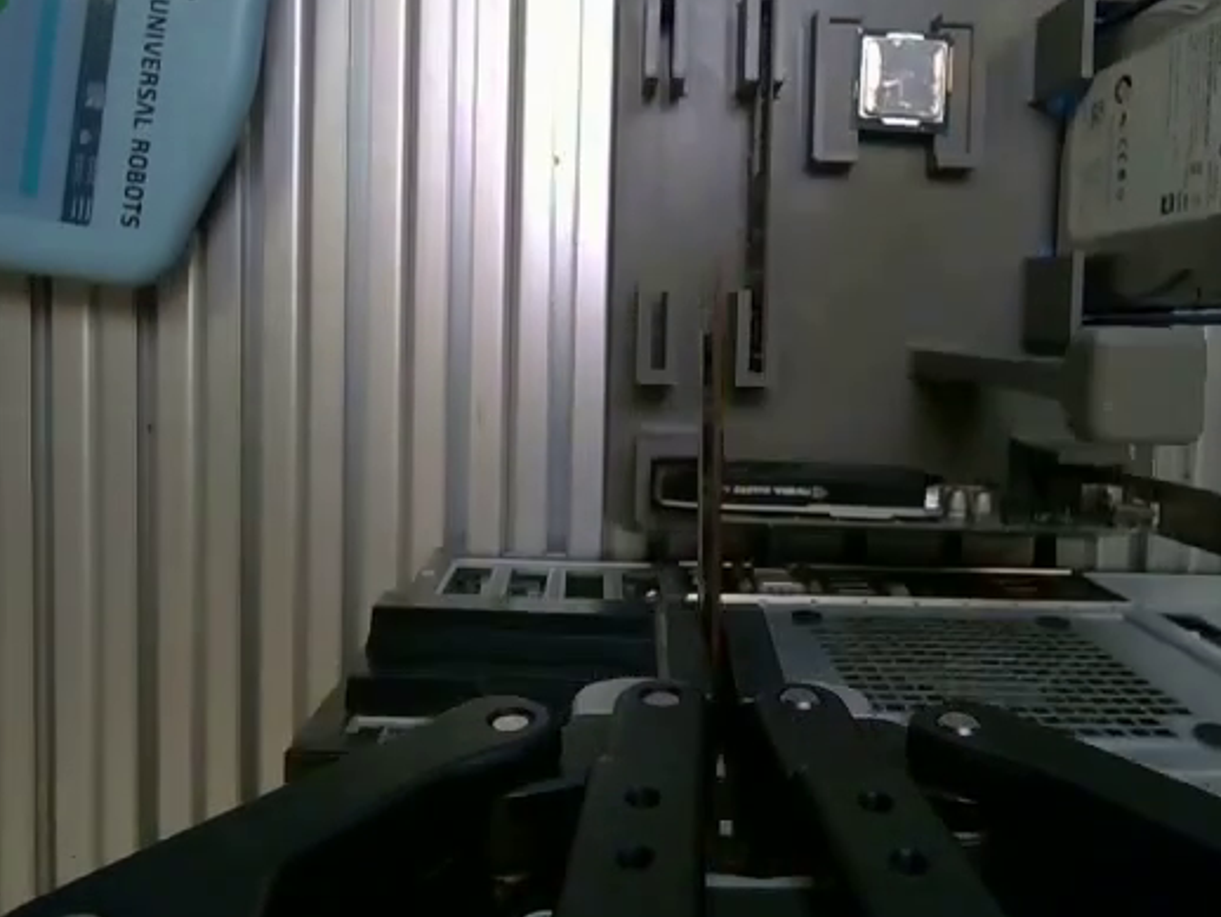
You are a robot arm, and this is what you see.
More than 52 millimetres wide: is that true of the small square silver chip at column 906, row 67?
No
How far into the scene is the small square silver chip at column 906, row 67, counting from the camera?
342 millimetres
